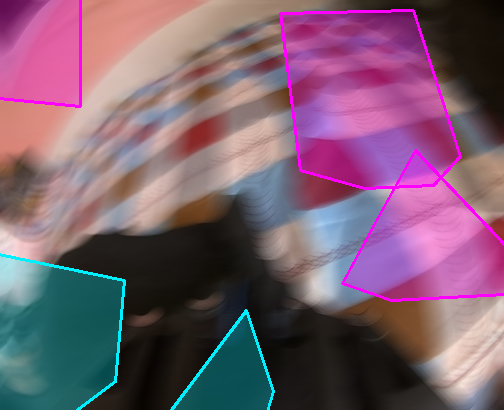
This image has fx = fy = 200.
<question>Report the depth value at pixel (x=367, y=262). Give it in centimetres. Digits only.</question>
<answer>12.0</answer>
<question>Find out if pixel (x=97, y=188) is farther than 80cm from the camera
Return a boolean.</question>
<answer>false</answer>
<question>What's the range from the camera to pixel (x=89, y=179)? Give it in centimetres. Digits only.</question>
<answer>39.5</answer>
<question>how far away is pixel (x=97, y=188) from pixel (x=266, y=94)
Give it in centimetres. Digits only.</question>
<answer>38.9</answer>
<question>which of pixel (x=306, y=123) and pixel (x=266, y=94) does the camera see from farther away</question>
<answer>pixel (x=266, y=94)</answer>
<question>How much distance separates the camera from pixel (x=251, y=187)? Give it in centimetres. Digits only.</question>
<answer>19.6</answer>
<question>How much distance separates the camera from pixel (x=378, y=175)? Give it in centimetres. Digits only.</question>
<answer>14.8</answer>
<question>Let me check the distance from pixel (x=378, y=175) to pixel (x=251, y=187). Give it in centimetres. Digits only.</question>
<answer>12.1</answer>
